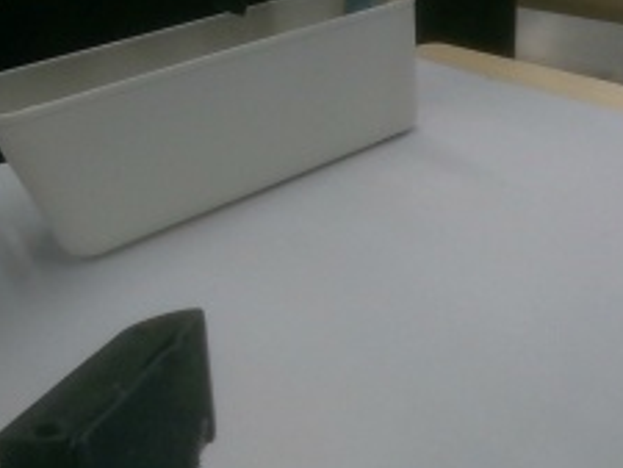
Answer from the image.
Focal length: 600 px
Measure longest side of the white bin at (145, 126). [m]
0.255m.
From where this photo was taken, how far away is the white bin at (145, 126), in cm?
33.6cm.
